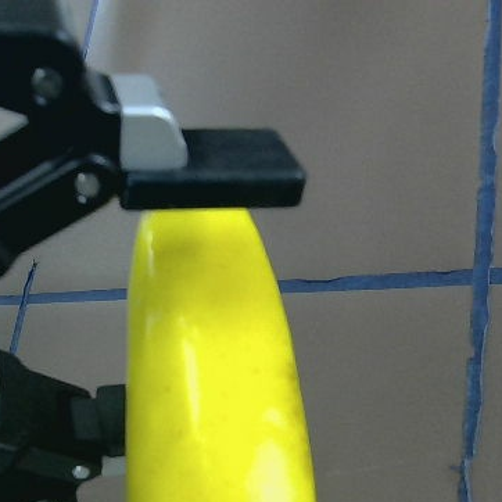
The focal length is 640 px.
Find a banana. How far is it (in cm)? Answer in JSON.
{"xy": [219, 468], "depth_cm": 11.6}
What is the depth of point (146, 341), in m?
0.13
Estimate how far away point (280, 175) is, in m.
0.12
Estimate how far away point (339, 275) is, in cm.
41.7
